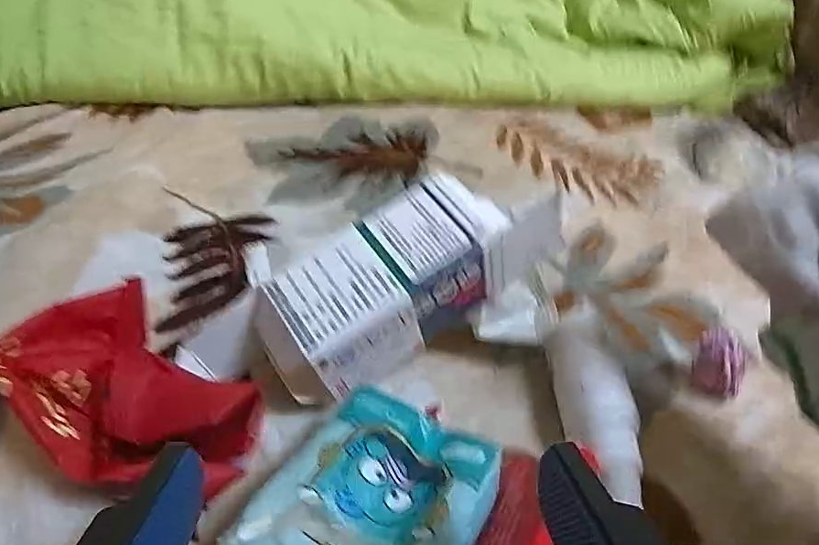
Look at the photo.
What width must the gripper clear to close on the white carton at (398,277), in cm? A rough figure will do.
5 centimetres

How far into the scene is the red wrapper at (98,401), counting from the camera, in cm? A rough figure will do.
15 centimetres

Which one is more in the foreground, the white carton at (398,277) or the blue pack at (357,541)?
the blue pack

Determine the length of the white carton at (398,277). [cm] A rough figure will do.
9 centimetres

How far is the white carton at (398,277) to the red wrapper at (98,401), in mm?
101 millimetres

